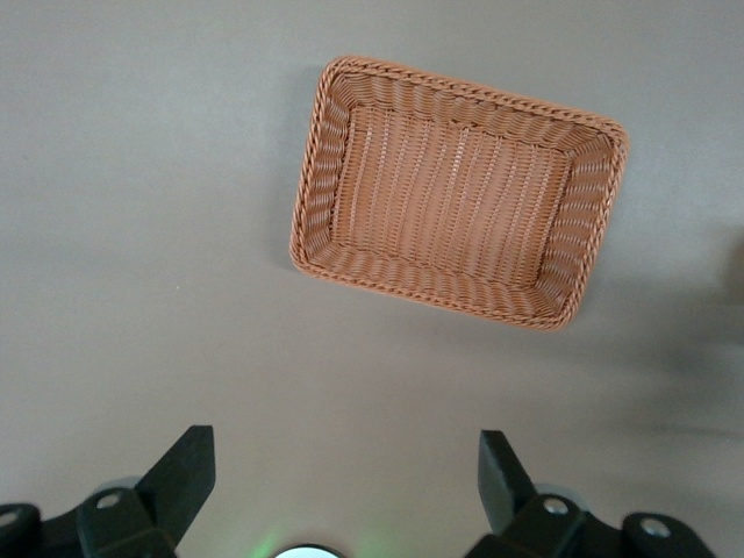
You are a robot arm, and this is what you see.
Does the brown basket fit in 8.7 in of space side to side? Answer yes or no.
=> no
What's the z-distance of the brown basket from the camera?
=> 22.0 in
